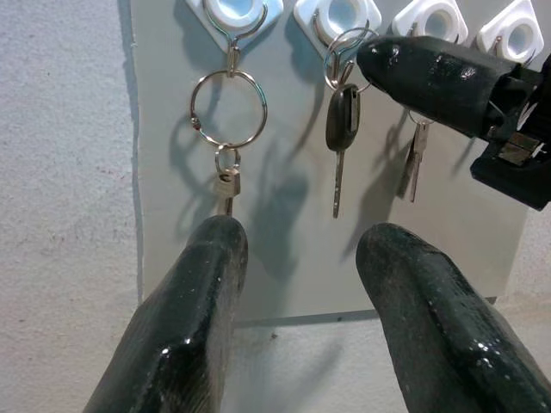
Where in the image do you see a grey board, and how far from the camera (in centimetres)? Answer: 284,258, 23.1 cm
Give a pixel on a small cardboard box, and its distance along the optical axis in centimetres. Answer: No small cardboard box visible
Estimate depth: the point at 65,182. In centimetres, please. Answer: 18.3 cm
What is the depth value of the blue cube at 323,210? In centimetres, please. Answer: Not in frame
At which pixel can you see a small key, and how far away, in centimetres? Answer: 225,183, 20.0 cm
how much further back is the point at 314,324 compared to the point at 84,168
In centimetres, please. Answer: 7.7 cm
